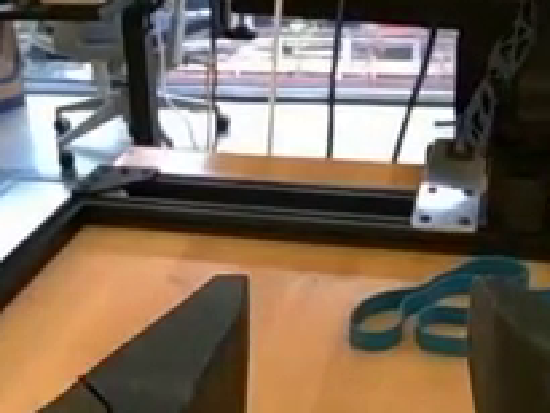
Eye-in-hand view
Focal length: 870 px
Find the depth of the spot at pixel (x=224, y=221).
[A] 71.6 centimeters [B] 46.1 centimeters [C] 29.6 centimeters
[A]

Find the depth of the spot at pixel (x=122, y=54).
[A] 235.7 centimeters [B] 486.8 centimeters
[A]

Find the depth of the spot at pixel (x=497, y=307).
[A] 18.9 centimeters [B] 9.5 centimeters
[B]

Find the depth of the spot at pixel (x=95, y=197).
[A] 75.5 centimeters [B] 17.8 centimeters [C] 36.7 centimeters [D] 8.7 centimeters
[A]

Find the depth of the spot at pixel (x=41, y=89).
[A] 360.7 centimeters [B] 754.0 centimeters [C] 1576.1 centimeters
[A]

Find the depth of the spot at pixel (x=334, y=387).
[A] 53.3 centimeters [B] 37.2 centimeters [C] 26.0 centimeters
[A]

